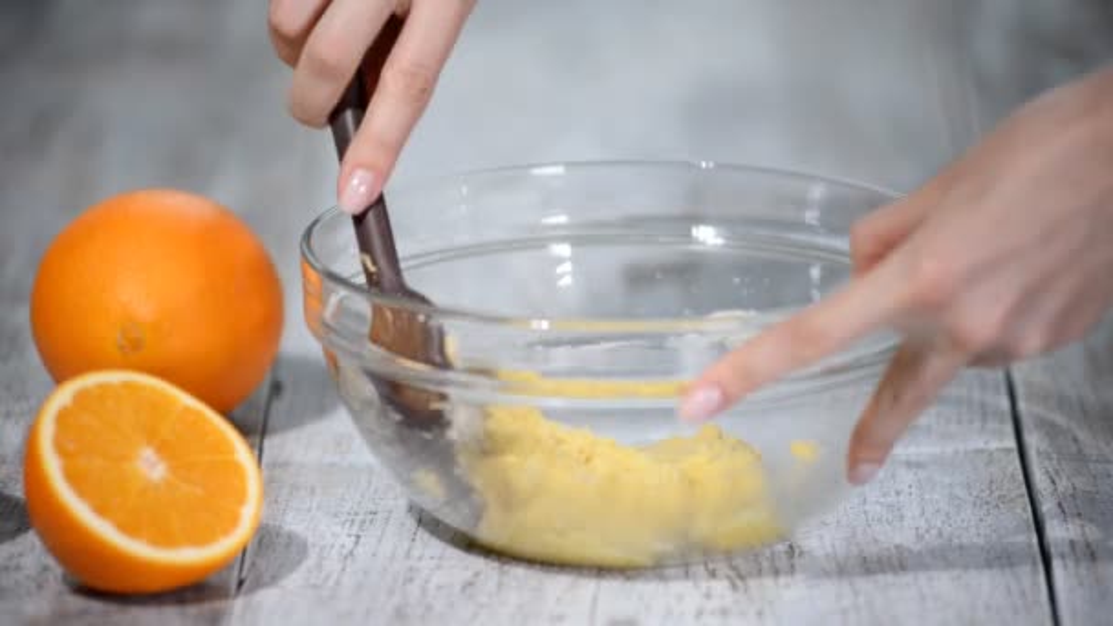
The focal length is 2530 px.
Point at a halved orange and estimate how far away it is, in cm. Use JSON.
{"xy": [138, 484], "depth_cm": 80.9}
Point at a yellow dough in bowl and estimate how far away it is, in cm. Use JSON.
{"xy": [612, 495], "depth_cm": 80.5}
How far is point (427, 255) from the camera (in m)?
0.96
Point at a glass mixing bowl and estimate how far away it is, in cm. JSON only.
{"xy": [599, 356], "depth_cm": 79.9}
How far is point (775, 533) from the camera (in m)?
0.83
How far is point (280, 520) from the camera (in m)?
0.88
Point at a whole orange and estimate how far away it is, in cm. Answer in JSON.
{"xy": [160, 295], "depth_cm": 91.6}
